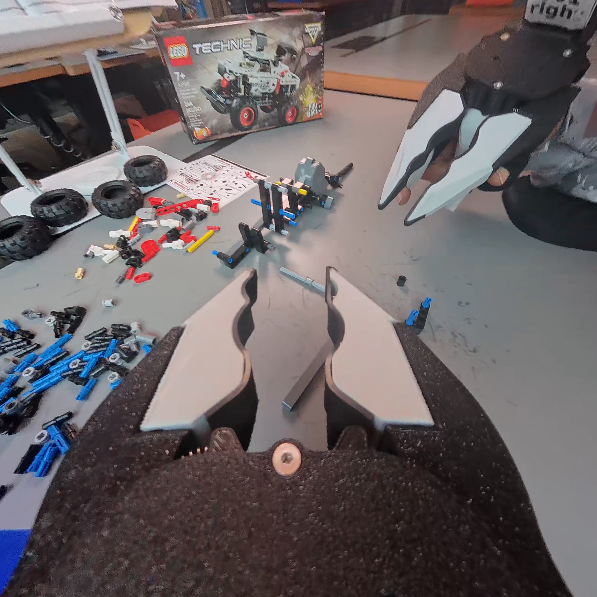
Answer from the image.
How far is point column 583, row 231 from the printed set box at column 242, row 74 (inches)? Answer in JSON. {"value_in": 20.0}
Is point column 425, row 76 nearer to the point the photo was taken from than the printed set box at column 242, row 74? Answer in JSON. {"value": false}
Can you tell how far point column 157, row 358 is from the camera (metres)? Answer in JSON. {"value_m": 0.080}
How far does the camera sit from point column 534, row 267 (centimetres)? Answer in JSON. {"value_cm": 24.7}
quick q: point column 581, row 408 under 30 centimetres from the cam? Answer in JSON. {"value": true}
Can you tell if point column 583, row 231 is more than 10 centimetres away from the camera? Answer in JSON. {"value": true}
